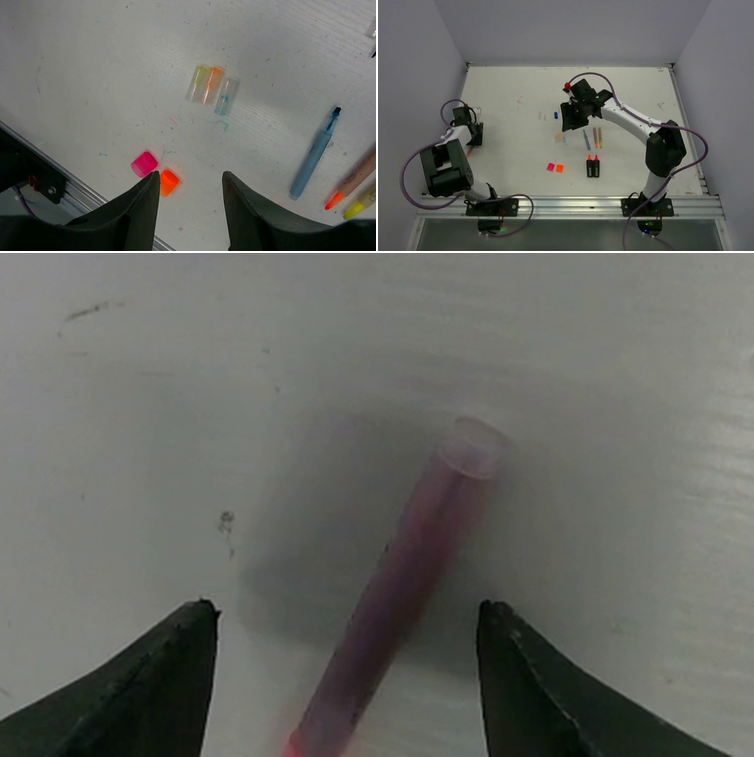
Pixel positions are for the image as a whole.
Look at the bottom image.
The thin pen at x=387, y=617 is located 0.7 cm from the end effector's fingertips.
